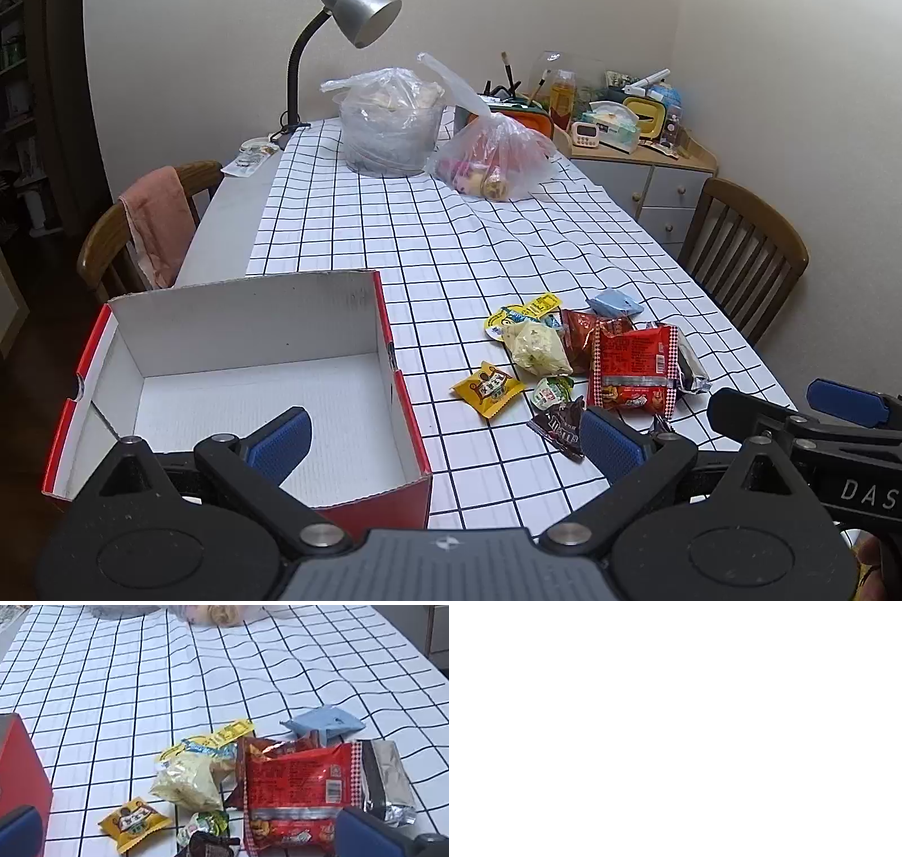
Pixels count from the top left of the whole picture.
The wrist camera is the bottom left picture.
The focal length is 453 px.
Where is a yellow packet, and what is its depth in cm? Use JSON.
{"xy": [134, 823], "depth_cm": 40.0}
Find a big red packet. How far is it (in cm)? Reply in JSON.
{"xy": [294, 796], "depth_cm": 36.6}
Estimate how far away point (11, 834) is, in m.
0.108
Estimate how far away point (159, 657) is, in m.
0.704
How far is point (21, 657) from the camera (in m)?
0.784
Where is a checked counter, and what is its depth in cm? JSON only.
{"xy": [152, 669], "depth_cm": 67.6}
